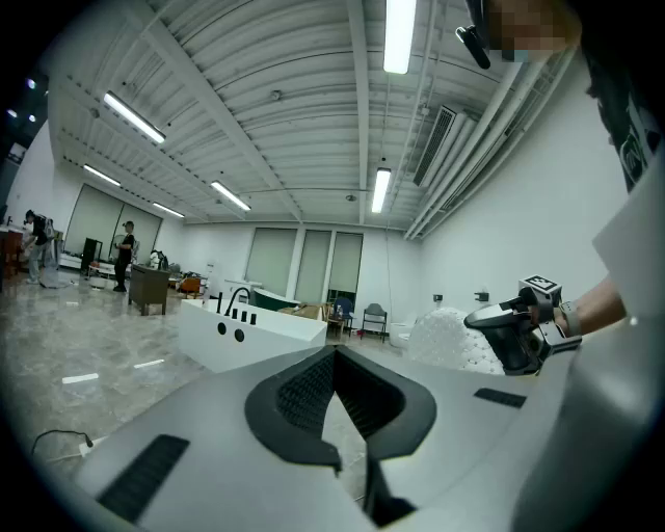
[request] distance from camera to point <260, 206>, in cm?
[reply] It's roughly 407.5 cm from the lens.
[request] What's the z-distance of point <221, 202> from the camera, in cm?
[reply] Close to 325.2 cm.
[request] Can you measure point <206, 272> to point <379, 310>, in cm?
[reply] My estimate is 585.9 cm.
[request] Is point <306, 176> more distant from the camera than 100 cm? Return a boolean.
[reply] true
